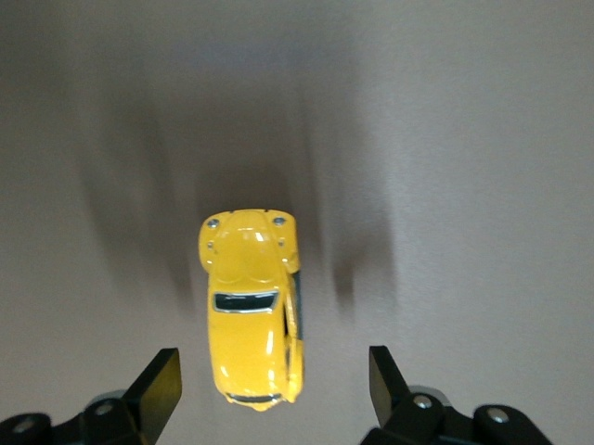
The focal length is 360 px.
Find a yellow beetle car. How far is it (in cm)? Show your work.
Location: (248, 252)
Edge pixels: (244, 210), (264, 410)
Size in pixels = √((264 − 244)² + (410 − 210)²) = 201 px
Actual size ≈ 8.6 cm
Depth = focal length × actual size / size in pixels = 360 × 8.6 / 201 = 15.4 cm
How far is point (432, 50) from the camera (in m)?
0.16
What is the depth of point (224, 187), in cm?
17.9
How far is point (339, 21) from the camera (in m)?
0.16
